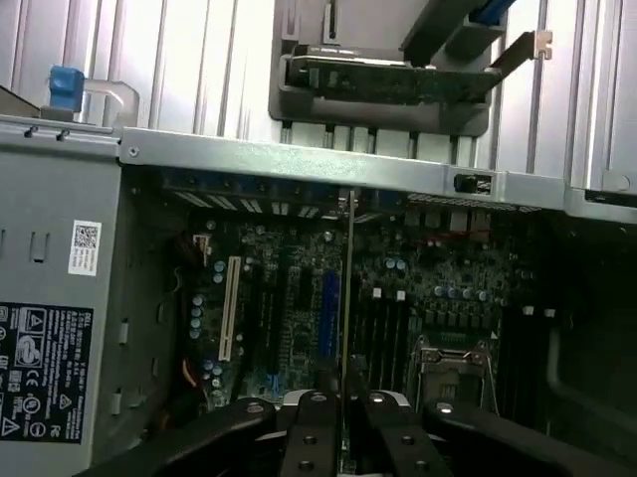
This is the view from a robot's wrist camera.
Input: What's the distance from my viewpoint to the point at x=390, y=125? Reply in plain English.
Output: The point at x=390, y=125 is at a depth of 36.8 centimetres.
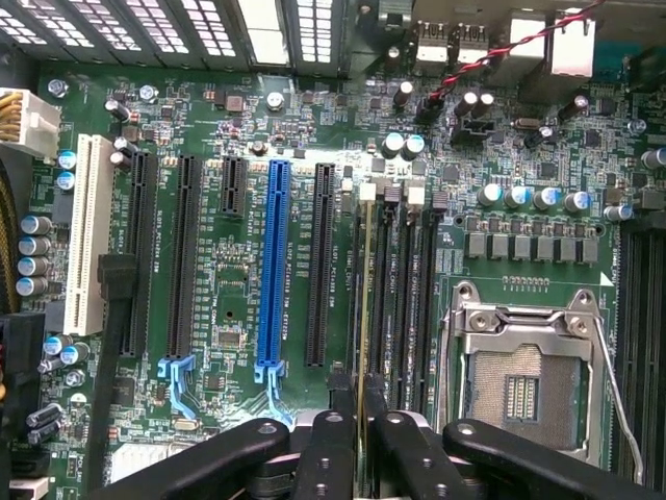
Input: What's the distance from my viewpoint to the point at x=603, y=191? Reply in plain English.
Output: The point at x=603, y=191 is at a depth of 19.2 centimetres.
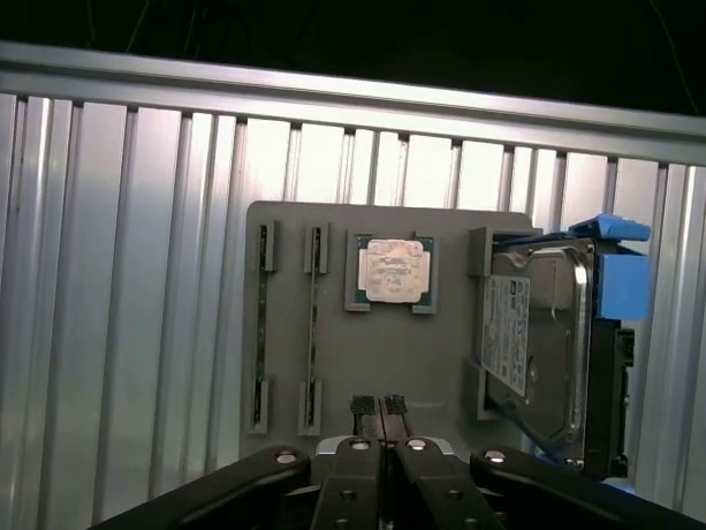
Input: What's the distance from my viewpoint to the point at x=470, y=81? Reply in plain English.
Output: The point at x=470, y=81 is at a depth of 113.8 centimetres.
